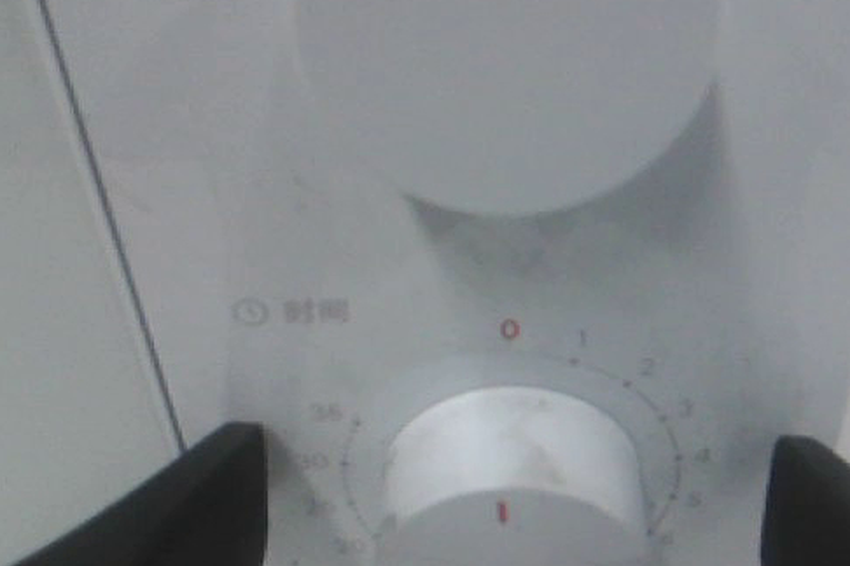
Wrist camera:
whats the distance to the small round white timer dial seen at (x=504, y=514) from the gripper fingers 1.3 cm
